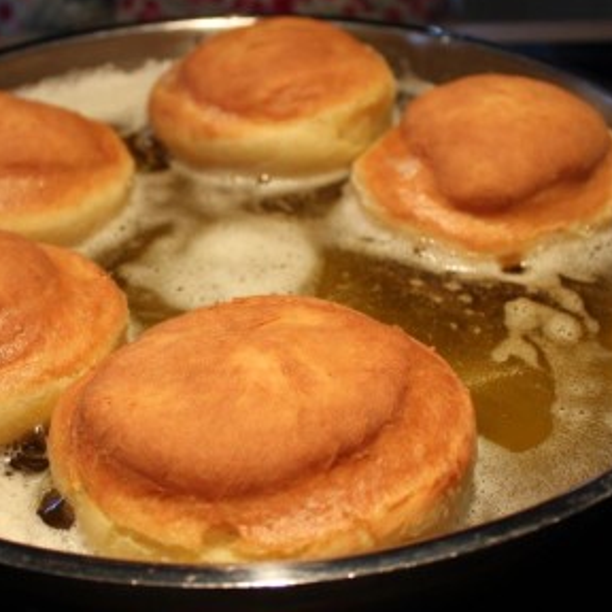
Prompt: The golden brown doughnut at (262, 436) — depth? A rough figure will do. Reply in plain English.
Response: The camera is separated from the golden brown doughnut at (262, 436) by 42cm.

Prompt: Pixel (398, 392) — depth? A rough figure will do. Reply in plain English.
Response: The camera is separated from pixel (398, 392) by 43cm.

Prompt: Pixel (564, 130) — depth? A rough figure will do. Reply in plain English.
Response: The camera is separated from pixel (564, 130) by 53cm.

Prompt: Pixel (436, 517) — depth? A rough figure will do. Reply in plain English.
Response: The camera is separated from pixel (436, 517) by 42cm.

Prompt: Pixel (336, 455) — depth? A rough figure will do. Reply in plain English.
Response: The camera is separated from pixel (336, 455) by 42cm.

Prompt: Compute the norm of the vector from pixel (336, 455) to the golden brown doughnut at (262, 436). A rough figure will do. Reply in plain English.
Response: The real-world distance between pixel (336, 455) and the golden brown doughnut at (262, 436) is approximately 2cm.

